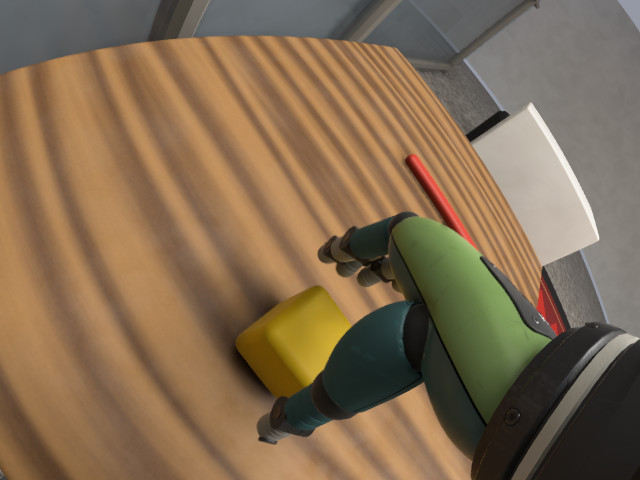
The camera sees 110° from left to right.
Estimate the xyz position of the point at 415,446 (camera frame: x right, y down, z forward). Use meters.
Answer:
(0.097, 0.210, 0.284)

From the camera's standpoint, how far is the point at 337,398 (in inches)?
4.27

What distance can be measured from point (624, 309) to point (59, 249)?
9.383 m

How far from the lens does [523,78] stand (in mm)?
5313

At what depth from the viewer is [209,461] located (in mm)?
182

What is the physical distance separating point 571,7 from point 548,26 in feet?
2.277

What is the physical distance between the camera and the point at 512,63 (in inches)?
209.00

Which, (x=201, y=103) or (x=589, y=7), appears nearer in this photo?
(x=201, y=103)

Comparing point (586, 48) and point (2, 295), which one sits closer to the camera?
point (2, 295)

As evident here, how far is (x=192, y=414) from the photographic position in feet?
0.627

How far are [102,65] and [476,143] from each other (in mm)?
1929

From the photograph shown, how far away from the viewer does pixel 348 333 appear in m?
0.109

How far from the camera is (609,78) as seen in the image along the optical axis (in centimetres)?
414.5

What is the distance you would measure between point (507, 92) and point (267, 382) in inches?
291.47

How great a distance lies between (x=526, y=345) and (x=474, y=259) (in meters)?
0.039

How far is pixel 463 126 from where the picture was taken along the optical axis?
3.274 m

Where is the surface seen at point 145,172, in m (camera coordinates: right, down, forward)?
(-0.141, -0.055, 0.240)

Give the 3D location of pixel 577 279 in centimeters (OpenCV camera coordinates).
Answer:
(431.6, 66.2, 439.0)

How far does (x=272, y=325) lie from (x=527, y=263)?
0.698 metres

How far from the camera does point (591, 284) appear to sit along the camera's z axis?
5.348 metres

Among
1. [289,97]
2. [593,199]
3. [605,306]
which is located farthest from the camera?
[605,306]

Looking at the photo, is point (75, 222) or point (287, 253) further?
point (287, 253)

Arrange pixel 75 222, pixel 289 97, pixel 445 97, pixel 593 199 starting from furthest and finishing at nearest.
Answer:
1. pixel 593 199
2. pixel 445 97
3. pixel 289 97
4. pixel 75 222
